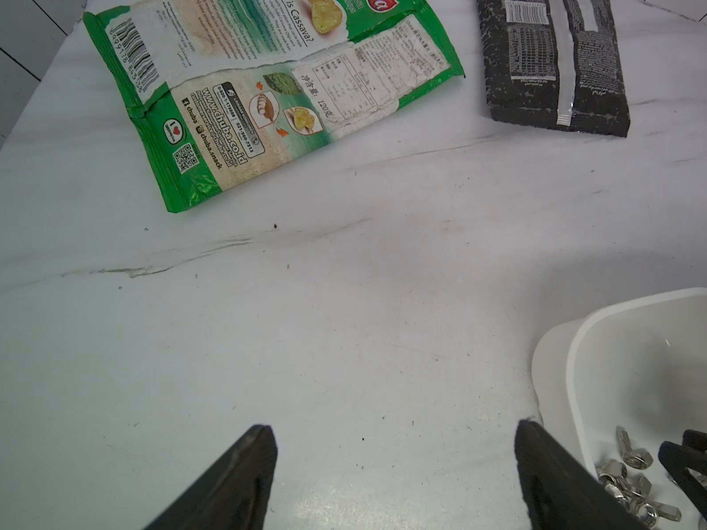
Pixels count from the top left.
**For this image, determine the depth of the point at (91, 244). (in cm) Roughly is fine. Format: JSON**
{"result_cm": 25}

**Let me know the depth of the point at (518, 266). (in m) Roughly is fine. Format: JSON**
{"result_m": 0.26}

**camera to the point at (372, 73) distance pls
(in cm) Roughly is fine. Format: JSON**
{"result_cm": 28}

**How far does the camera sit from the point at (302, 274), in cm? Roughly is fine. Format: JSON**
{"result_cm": 25}

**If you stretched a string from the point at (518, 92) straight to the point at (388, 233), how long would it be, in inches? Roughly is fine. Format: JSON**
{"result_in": 7}

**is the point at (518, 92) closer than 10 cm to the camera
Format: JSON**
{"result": false}

